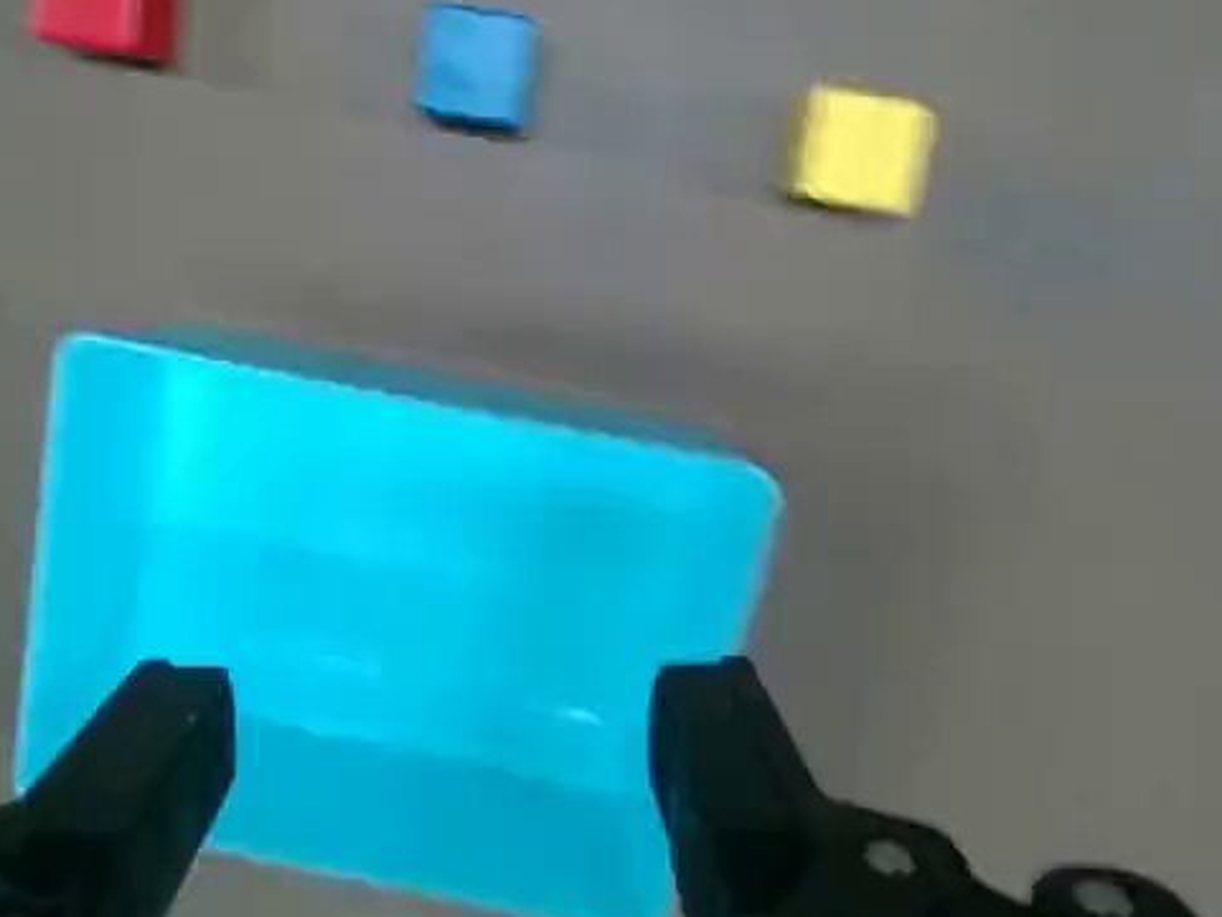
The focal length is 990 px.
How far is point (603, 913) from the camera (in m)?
0.477
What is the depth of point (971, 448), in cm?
52.0
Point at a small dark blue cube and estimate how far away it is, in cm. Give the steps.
Location: (478, 54)
Edge pixels: (468, 126), (485, 8)
Apparent size = √((485 - 468)² + (126 - 8)²) = 119 px
Real size ≈ 5.3 cm
Distance from the camera = focal length × real size / apparent size = 990 × 5.3 / 119 = 44.1 cm
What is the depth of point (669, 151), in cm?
49.9
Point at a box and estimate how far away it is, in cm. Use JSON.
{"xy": [443, 582], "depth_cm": 54.7}
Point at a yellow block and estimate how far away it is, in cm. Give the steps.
Location: (862, 156)
Edge pixels: (797, 140), (924, 162)
Apparent size = √((924 - 797)² + (162 - 140)²) = 129 px
Real size ≈ 5.8 cm
Distance from the camera = focal length × real size / apparent size = 990 × 5.8 / 129 = 44.5 cm
